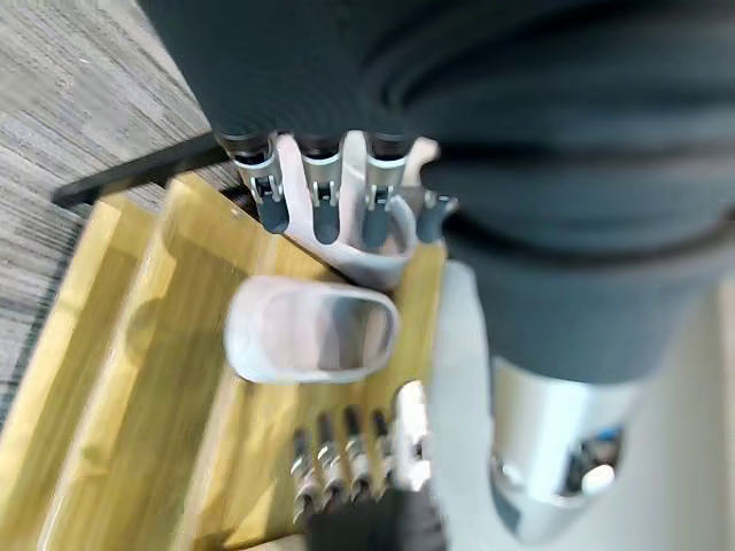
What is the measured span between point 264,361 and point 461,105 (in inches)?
9.17

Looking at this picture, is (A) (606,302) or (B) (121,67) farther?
(B) (121,67)

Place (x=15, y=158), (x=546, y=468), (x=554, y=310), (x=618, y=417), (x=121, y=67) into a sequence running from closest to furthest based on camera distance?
1. (x=554, y=310)
2. (x=618, y=417)
3. (x=546, y=468)
4. (x=15, y=158)
5. (x=121, y=67)

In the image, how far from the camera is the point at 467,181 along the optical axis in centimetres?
6.3

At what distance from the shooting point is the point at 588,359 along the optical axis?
78mm

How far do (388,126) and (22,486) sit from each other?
60.7cm

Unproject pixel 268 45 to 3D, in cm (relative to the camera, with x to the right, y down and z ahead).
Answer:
(-1.8, -4.2, 5.9)

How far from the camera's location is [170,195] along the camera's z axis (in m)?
0.394

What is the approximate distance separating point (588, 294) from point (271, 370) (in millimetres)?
234

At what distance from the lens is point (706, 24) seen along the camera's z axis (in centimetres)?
3.9

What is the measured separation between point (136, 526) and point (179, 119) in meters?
0.646

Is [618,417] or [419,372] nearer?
[618,417]

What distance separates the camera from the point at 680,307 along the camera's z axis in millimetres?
64

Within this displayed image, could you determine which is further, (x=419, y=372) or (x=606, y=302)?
(x=419, y=372)

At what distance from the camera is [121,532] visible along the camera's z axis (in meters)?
0.350

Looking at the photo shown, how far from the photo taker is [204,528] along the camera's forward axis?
24.6 centimetres

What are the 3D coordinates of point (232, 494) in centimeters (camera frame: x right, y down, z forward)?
(-10.9, 15.0, 26.9)

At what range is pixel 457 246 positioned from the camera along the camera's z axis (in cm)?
7.8

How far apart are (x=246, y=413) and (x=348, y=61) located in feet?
0.898

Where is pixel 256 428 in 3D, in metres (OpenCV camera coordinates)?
(-0.097, 0.107, 0.288)

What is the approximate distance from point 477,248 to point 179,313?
0.408m

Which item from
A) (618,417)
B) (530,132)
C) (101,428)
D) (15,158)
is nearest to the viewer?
(530,132)

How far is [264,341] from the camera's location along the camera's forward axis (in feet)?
0.827
